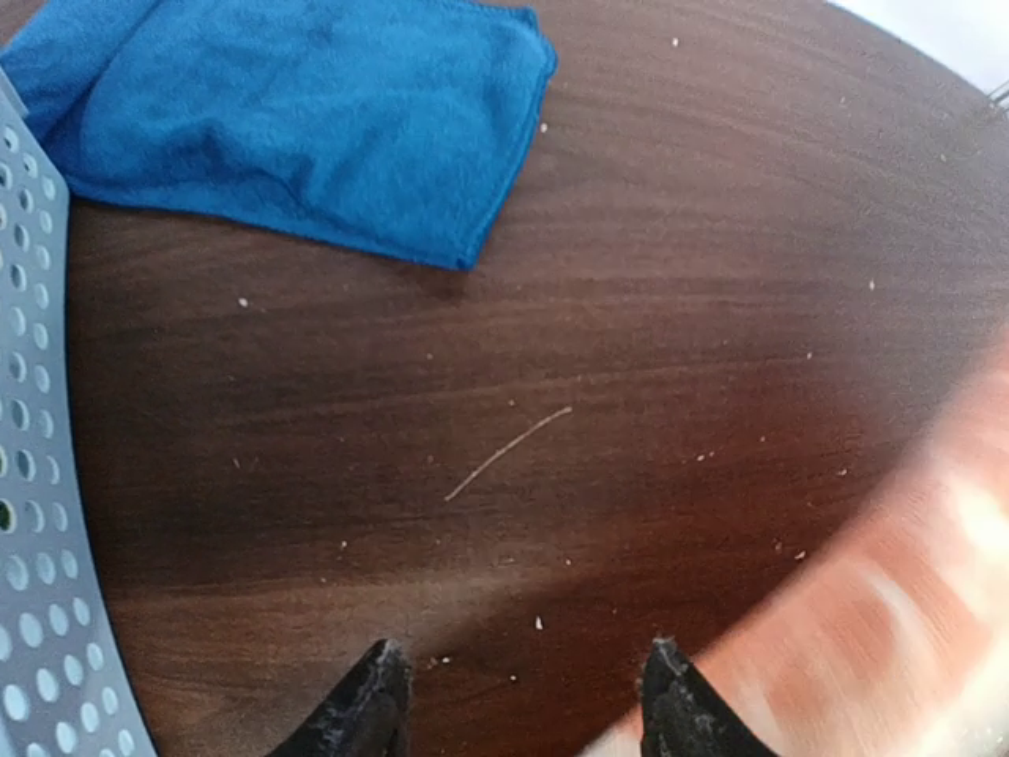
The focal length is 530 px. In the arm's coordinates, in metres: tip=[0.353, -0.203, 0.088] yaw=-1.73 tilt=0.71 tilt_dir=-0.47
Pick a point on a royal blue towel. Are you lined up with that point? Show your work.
Royal blue towel: at (369, 125)
Where the gripper would land if it went straight down: (462, 607)
Gap right in the picture ~ -0.045 m
Gap up in the picture ~ 0.166 m
Picture right, in the arm's axes = (cos(yaw), sin(yaw)) = (cos(-1.73), sin(-1.73)) = (-0.159, -0.987)
Picture up, in the arm's axes = (-sin(yaw), cos(yaw)) = (0.987, -0.159)
Move = gap right * picture right + gap up * picture up = -0.045 * (-0.159, -0.987) + 0.166 * (0.987, -0.159) = (0.171, 0.018) m
Target = tip + move = (0.353, -0.203) + (0.171, 0.018) = (0.524, -0.185) m
Distance to move = sqrt(0.171**2 + 0.018**2) = 0.172 m
Lined up (within 0.02 m)? 0.172 >= 0.02, so no
